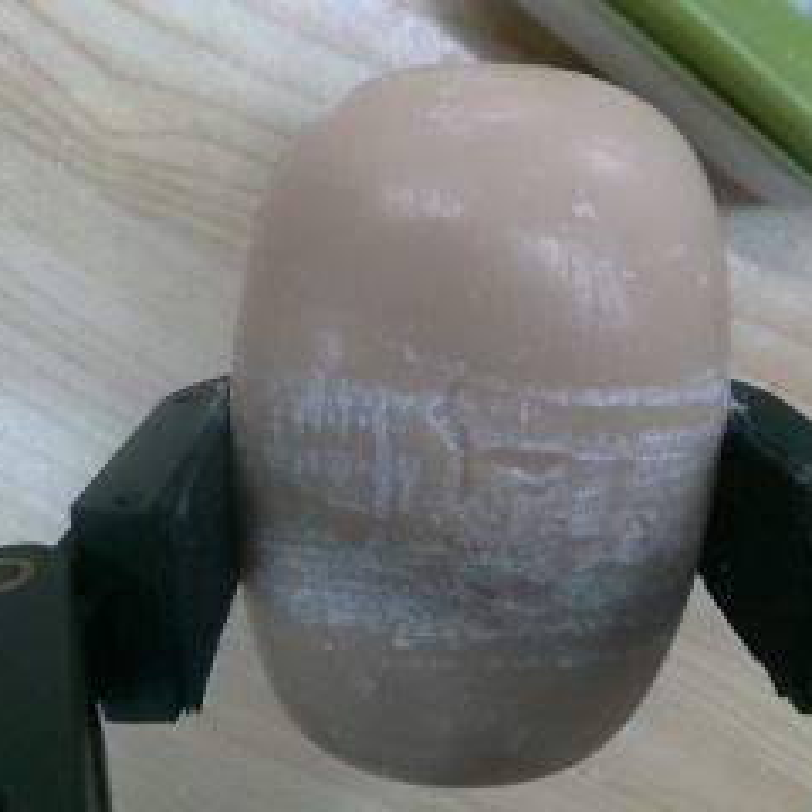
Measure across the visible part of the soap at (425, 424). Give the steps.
Real size: about 5.2 cm
Edge pixels: (235, 424), (722, 424)
Size in the image = 722 - 235 = 487 px
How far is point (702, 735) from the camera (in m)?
0.167
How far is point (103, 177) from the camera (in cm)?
12.6
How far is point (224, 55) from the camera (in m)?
0.122
